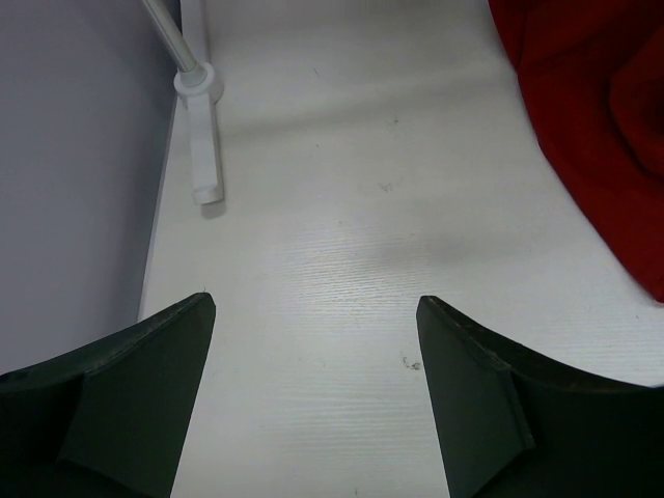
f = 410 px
the cloth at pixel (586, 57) depth (from camera) ... 41.1 cm
the cloth left-right relation to gripper ... right
